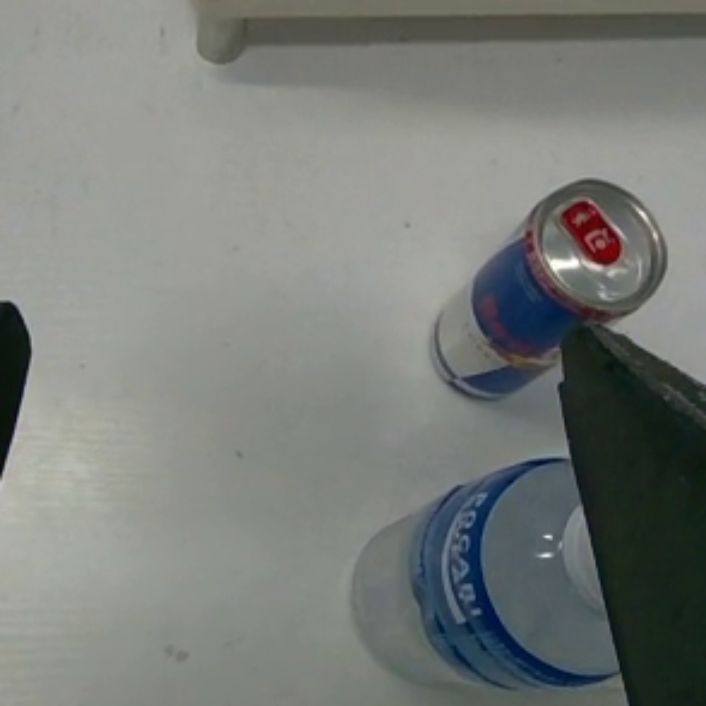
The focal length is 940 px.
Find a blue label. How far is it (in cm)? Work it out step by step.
Location: (519, 318)
Endpoints: (488, 265), (552, 351)
Size in the image = sqrt((552 - 488)^2 + (351 - 265)^2) = 107 px
Real size ≈ 4.2 cm
Depth = focal length * real size / size in the image = 940 * 4.2 / 107 = 36.9 cm
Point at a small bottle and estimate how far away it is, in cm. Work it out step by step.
Location: (479, 591)
Endpoints: (452, 491), (496, 685)
Size in the image = sqrt((496 - 452)^2 + (685 - 491)^2) = 199 px
Real size ≈ 5.7 cm
Depth = focal length * real size / size in the image = 940 * 5.7 / 199 = 26.9 cm
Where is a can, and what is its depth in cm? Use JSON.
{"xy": [584, 258], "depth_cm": 33.5}
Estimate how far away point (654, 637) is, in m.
0.107
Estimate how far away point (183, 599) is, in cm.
38.8
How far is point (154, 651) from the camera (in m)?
0.378
